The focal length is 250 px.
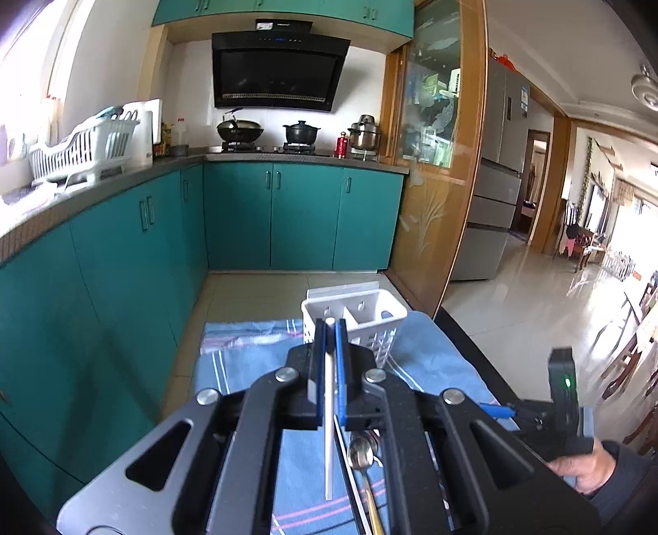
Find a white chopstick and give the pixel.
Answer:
(329,432)

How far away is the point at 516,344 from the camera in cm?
122.5

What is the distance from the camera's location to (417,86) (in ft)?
4.467

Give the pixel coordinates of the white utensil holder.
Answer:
(361, 316)

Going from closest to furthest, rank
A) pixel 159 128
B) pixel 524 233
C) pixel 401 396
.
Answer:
1. pixel 401 396
2. pixel 159 128
3. pixel 524 233

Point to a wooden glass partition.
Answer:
[431, 184]

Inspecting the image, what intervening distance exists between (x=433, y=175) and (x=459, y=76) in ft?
2.039

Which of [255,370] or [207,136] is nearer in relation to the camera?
[255,370]

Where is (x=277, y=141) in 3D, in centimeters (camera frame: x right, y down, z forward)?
(-40.0, -92.5, 177.0)

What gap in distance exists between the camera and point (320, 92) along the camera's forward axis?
157.2cm

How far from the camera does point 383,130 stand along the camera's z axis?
1.847 metres

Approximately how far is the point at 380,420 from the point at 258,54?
187.9cm

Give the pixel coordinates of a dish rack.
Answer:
(82, 148)

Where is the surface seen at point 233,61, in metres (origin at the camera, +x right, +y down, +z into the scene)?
(-0.639, -1.334, 1.210)

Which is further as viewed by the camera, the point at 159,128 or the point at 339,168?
the point at 339,168

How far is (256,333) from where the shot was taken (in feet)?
1.627

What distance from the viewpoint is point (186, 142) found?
1.332m

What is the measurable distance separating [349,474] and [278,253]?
1469 mm

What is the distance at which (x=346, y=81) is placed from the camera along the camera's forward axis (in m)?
1.660

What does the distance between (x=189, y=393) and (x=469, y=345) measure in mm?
1399

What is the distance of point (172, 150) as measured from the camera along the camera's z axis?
4.193ft
